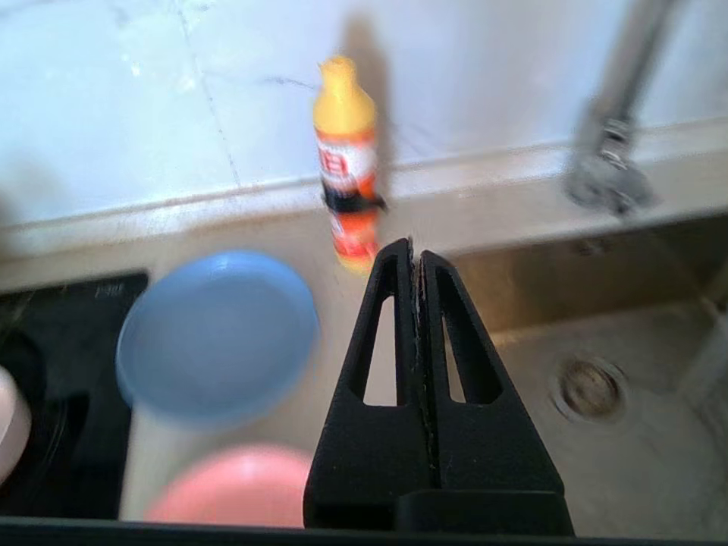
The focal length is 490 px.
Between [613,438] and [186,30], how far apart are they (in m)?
0.715

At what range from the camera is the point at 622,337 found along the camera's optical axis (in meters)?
0.769

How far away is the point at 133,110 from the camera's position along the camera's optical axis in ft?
1.757

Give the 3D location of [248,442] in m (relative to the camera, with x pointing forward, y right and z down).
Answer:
(0.470, -0.111, 0.162)

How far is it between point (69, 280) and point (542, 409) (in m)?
0.662

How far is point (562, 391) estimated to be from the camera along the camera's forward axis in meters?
0.719

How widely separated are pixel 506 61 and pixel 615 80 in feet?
0.466

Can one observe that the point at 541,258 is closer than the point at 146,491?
No

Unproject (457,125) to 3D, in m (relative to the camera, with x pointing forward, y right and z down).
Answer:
(0.619, 0.117, -0.184)

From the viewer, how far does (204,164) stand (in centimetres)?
60.8

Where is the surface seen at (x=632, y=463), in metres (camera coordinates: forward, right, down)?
(0.643, 0.354, 0.251)

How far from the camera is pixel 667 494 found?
0.615 m

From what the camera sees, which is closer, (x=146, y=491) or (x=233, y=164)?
(x=146, y=491)

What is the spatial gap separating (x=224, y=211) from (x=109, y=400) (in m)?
0.275

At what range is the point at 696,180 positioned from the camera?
673 millimetres

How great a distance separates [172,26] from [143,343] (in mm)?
325

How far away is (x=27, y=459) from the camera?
0.480m

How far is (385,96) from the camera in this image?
0.572 m

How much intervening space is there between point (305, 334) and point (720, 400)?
0.597 metres

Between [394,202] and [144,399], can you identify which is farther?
[394,202]

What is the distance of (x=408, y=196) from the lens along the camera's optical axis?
691mm
